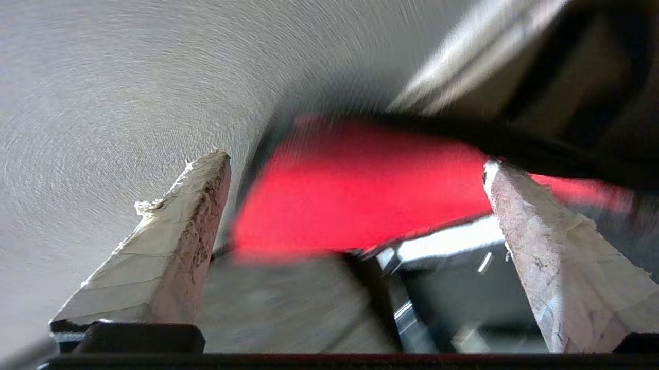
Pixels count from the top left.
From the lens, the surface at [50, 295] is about 30.0 centimeters away.
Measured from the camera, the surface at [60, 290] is 30.3 centimeters away.
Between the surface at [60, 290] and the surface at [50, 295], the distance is 0.8 centimeters.
